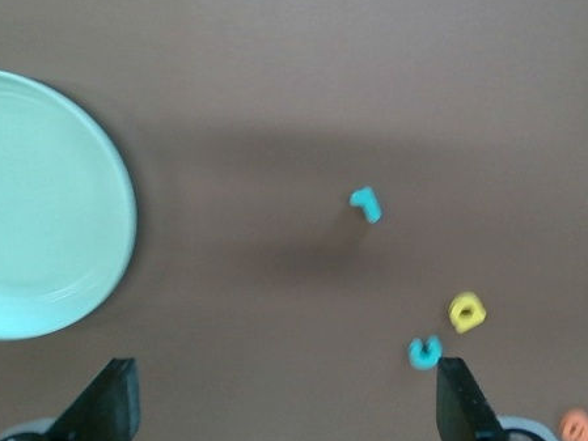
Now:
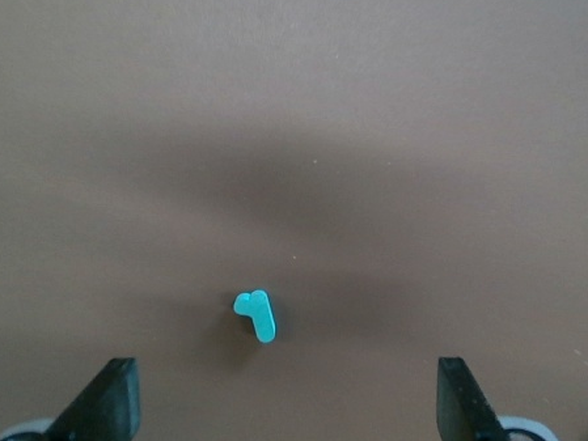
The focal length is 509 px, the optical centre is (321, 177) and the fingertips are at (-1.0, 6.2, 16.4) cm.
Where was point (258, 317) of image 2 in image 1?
[367, 205]
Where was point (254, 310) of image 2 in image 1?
[364, 201]
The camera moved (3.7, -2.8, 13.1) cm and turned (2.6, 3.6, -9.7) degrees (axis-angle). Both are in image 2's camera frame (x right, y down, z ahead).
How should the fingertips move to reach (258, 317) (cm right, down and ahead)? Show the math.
In image 1: (367, 205)
Lens distortion: small
Without the rotation = (367, 205) rotated by (-2.6, -3.6, 9.7) degrees = (328, 233)
Parallax in y = 233 - 317 = -84 px
Pixels from centre = 233 - 177 = 56 px
Depth = (focal length × move down - pixels from centre × move ahead) / parallax = (509 × (-2.8) - 56 × 13.1) / (-84) = (-1425.2 - 733.6) / (-84) = -2158.8 / (-84) = 25.7 cm
Right of the camera = (x - centre x) × depth / focal length = (258 - 321) × 25.7 / 509 = -3.2 cm
Down from the camera = (y - centre y) × depth / focal length = (317 - 177) × 25.7 / 509 = 7.1 cm
Offset = (right, down, depth) - fingertips = (-3.2, 7.1, 25.7) - (-1.0, 6.2, 16.4) = (-2.2, 0.9, 9.3) cm
Between the fingers? no
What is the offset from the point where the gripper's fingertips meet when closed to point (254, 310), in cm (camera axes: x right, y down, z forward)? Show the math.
In image 1: (364, 201)
Lens distortion: small
Without the rotation = (364, 201) rotated by (-2.6, -3.6, 9.7) degrees = (326, 228)
Parallax in y = 228 - 310 = -82 px
Pixels from centre = 228 - 177 = 51 px
Depth = (focal length × move down - pixels from centre × move ahead) / parallax = (509 × (-2.8) - 51 × 13.1) / (-82) = (-1425.2 - 668.1) / (-82) = -2093.3 / (-82) = 25.5 cm
Right of the camera = (x - centre x) × depth / focal length = (254 - 321) × 25.5 / 509 = -3.4 cm
Down from the camera = (y - centre y) × depth / focal length = (310 - 177) × 25.5 / 509 = 6.7 cm
Offset = (right, down, depth) - fingertips = (-3.4, 6.7, 25.5) - (-1.0, 6.2, 16.4) = (-2.4, 0.5, 9.1) cm
Between the fingers? no
